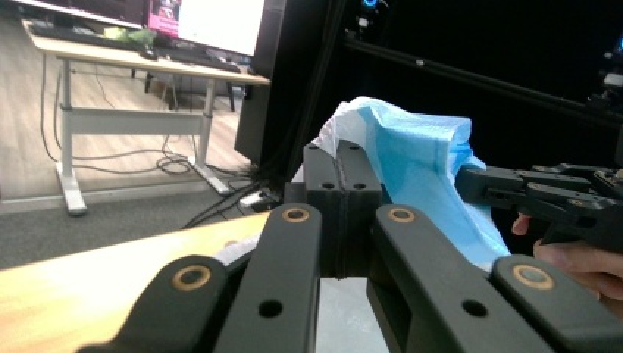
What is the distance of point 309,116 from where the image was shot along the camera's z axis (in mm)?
1632

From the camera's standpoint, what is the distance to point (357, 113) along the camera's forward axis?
125 mm

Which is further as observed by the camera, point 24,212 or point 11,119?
point 11,119

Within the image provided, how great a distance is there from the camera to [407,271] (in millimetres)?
61

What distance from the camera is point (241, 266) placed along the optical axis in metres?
0.07

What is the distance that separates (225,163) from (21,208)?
3.866ft

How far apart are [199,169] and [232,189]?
0.29 m

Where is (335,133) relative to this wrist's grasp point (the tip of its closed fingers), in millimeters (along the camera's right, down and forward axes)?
(5, -12, 14)

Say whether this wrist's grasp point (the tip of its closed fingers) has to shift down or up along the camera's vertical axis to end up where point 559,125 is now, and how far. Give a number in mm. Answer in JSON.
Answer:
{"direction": "up", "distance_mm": 148}

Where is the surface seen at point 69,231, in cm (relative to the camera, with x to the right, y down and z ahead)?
(-102.0, 23.2, 133.5)

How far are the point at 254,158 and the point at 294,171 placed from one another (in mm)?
385

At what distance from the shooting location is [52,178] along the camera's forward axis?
1602 millimetres

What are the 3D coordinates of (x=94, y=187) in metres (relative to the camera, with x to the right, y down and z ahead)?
(-1.131, 0.057, 1.654)

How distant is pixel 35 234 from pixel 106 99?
196.6cm

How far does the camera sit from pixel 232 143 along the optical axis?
2.75 metres

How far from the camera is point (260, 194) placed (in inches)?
79.10

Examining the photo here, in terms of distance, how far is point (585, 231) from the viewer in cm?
18.7

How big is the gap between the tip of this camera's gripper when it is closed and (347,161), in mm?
9

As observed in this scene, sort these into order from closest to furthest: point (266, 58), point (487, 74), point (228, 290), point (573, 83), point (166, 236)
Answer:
point (228, 290) < point (166, 236) < point (573, 83) < point (487, 74) < point (266, 58)

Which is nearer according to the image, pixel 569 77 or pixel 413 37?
pixel 569 77

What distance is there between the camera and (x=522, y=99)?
98.6 cm

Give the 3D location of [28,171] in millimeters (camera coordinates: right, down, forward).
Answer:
(-1427, -26, 1597)

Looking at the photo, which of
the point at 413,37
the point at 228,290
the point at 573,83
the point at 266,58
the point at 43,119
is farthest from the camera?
the point at 43,119

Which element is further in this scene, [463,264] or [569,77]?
[569,77]

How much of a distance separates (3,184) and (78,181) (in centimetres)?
27.9

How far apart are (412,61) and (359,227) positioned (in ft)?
4.11

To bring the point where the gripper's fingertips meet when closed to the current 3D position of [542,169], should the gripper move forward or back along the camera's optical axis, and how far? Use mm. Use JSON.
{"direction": "forward", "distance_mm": 121}
